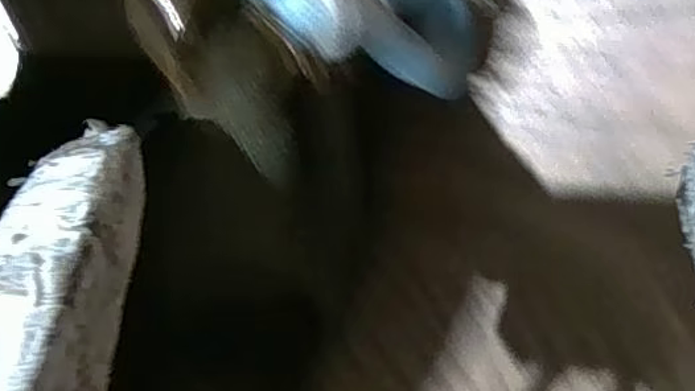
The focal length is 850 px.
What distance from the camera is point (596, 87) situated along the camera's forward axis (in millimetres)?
235

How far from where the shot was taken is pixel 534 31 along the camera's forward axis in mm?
239

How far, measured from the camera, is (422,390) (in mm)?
266

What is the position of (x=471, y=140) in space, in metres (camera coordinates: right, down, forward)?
(0.036, -0.016, 0.249)

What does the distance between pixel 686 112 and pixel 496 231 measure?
0.061 m

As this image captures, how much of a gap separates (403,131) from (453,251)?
0.127ft

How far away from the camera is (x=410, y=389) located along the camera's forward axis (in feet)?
0.876

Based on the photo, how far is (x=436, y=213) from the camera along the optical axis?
0.256 m

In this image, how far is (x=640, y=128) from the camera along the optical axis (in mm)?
233

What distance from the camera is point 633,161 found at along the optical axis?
23.5cm

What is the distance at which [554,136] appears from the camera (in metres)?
0.241

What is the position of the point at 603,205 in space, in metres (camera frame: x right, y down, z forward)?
(0.072, 0.003, 0.239)

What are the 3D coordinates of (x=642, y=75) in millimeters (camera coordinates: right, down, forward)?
(80, -32, 231)

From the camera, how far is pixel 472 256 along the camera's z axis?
0.254 m
